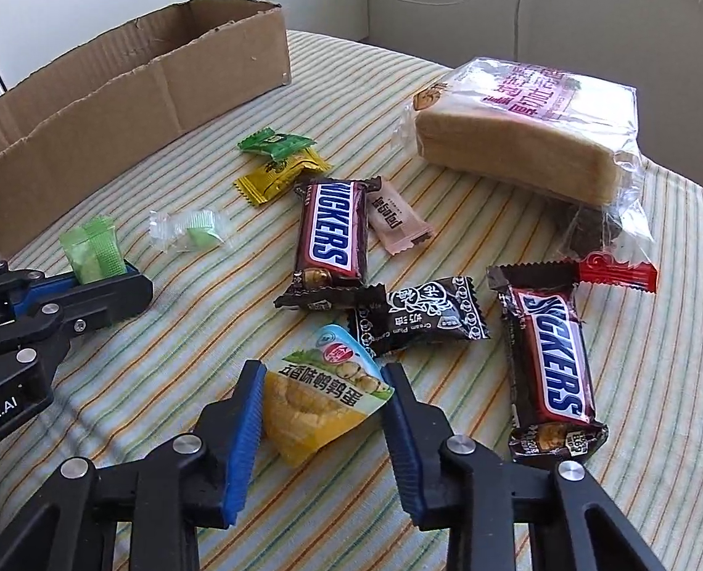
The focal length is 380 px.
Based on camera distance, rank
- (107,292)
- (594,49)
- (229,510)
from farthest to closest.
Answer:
(594,49) > (107,292) > (229,510)

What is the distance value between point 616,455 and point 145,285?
19.9 cm

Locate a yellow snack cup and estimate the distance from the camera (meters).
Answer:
(320, 409), 0.100 meters

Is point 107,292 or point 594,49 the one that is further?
point 594,49

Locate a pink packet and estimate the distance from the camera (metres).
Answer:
(399, 216), 0.165 metres

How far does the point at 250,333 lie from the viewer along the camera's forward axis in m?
0.138

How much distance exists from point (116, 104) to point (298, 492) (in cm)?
21.0

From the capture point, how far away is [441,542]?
96mm

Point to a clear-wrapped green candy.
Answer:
(190, 230)

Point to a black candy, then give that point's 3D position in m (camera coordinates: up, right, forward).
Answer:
(424,312), at (-0.010, 0.026, 0.133)

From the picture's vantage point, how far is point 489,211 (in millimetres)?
174

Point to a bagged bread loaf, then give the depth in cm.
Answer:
[526,133], 14.0 cm

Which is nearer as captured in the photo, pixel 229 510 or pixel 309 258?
pixel 229 510

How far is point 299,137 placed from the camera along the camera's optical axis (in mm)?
196

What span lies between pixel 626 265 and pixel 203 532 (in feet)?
0.630

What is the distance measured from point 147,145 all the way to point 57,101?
0.538ft

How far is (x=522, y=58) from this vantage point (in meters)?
0.480

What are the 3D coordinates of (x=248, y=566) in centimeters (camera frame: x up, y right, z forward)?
(-8.7, -3.0, 9.1)

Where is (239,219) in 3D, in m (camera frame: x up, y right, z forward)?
(0.032, -0.053, 0.175)

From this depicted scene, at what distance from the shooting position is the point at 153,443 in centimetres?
11.2

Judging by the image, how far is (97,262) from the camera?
0.126m

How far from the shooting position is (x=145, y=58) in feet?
0.923
